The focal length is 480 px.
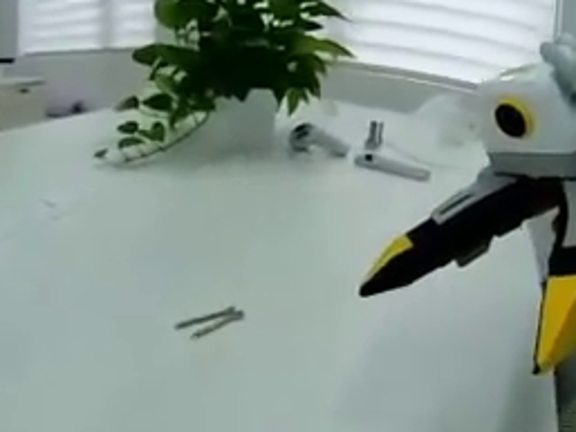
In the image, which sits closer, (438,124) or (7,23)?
(438,124)

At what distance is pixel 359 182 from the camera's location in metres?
0.809

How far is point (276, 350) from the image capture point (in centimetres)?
33.8

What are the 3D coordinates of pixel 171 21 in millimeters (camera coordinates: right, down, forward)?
(-223, -401, 886)

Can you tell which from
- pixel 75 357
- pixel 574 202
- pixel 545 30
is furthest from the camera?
pixel 545 30

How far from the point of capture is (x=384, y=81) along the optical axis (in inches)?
94.91

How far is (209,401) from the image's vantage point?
277 millimetres

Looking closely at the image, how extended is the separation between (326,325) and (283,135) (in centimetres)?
81.5

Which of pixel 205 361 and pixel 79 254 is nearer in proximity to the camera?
pixel 205 361

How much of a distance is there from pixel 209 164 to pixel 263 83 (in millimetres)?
183

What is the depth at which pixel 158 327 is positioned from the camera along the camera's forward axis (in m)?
0.345

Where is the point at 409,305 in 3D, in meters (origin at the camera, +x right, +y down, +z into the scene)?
(0.113, 0.080, 0.425)

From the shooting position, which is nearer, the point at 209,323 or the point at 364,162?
the point at 209,323

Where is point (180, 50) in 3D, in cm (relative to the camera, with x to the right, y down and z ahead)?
(-18.6, -30.5, 81.0)

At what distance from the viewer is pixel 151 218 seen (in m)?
0.555

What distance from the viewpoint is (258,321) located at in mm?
373

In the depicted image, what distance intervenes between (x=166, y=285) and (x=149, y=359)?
0.359 ft

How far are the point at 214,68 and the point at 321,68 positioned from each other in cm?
28.0

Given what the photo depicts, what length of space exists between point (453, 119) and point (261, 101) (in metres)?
0.822

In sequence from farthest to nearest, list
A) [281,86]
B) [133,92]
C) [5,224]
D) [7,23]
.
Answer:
[7,23]
[133,92]
[281,86]
[5,224]

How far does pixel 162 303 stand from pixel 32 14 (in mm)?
4157

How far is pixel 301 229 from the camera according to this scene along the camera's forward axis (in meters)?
0.574

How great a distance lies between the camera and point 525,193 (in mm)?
280
